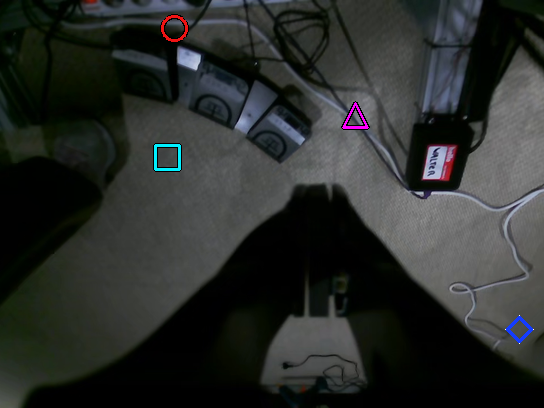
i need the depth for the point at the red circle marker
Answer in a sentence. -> Seen from the camera, the point at the red circle marker lies at a depth of 57.2 cm.
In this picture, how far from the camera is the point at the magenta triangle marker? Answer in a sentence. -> Measured from the camera, the point at the magenta triangle marker is 60.6 cm away.
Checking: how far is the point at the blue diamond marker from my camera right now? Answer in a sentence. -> From the lens, the point at the blue diamond marker is about 96.4 cm away.
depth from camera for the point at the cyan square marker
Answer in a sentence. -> The range from the camera to the point at the cyan square marker is 74.9 cm.
